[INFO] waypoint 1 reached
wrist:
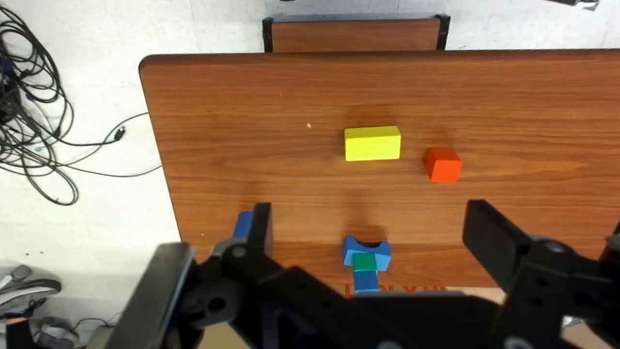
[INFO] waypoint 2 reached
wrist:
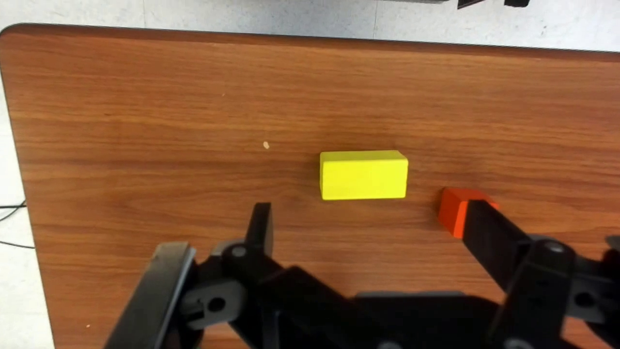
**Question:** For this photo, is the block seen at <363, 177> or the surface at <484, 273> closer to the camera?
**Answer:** the block seen at <363, 177>

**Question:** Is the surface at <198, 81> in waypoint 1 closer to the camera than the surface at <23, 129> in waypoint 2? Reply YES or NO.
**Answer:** NO

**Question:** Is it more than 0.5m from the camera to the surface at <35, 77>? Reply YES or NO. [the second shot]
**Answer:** NO

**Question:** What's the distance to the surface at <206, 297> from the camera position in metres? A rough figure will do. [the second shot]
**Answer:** 0.1m

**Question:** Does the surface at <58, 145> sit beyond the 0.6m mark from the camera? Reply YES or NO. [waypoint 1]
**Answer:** YES

